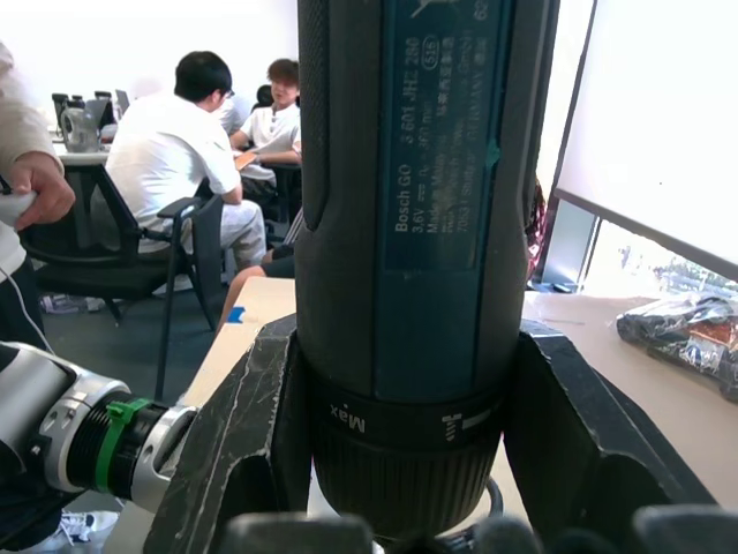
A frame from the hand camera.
How far back from the lens is the surface at (x=314, y=29)? Report lengths in cm. Answer in JSON.
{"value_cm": 6.0}

does the surface at (x=544, y=411) sit further than 9.8 cm away from the lens
Answer in JSON.
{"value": false}

Estimate the camera's range to the surface at (x=428, y=221). Report lengths in cm. Answer in JSON.
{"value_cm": 6.0}

For the log: distance between the surface at (x=467, y=492) and the surface at (x=185, y=411)? Report lengths in cm. Answer in JSON.
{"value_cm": 23.6}

At what distance from the camera does the surface at (x=185, y=411) appear? Report lengths in cm. Answer in JSON.
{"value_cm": 27.4}

